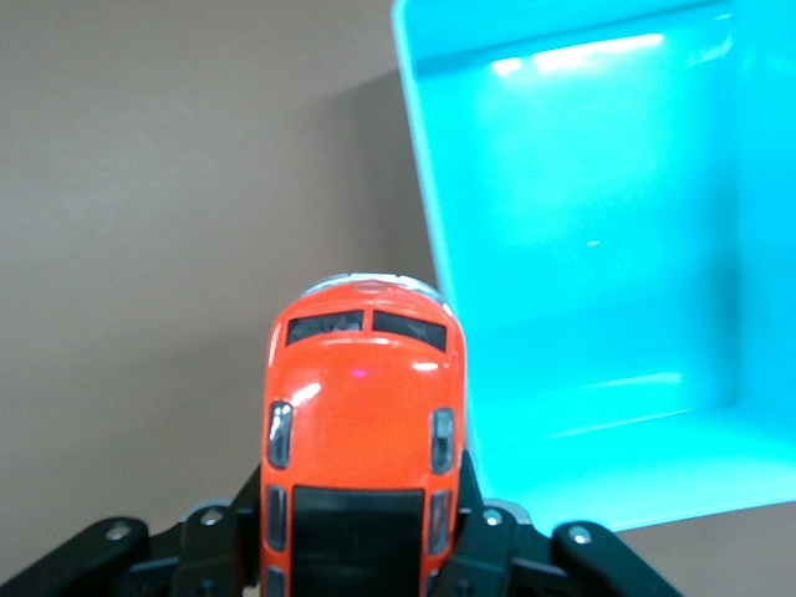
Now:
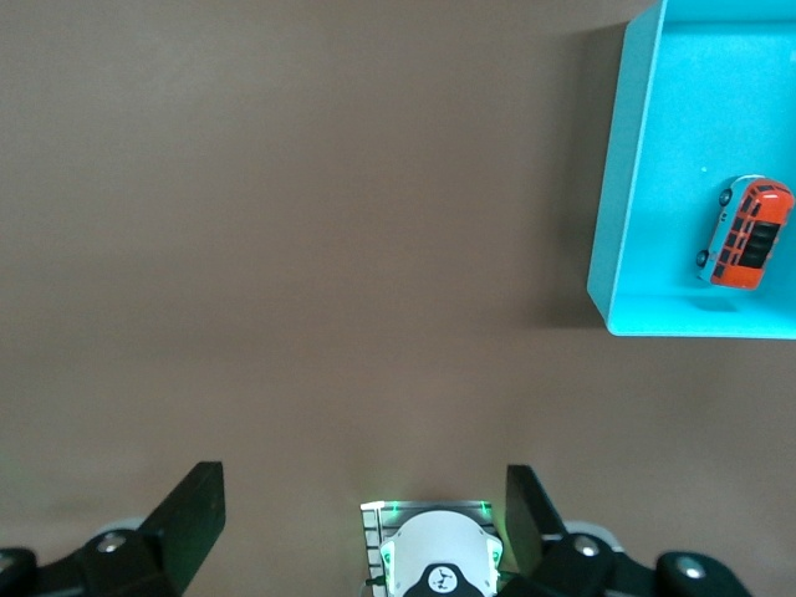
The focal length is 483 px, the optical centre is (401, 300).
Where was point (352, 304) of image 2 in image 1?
hidden
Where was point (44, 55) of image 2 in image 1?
out of view
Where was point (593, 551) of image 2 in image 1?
on the gripper
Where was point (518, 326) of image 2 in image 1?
hidden
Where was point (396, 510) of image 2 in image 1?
out of view
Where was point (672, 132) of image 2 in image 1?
[528, 203]
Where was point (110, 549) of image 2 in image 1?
on the gripper
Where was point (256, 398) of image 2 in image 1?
out of view
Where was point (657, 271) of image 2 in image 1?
[571, 400]
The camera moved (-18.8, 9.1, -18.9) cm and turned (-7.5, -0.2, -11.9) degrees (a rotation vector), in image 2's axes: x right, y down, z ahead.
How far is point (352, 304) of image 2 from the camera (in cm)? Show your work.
In image 1: hidden, so can't triangulate
Estimated depth ≈ 60.8 cm
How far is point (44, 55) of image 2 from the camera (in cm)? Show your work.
In image 1: out of view, so can't triangulate
Estimated depth ≈ 51.6 cm
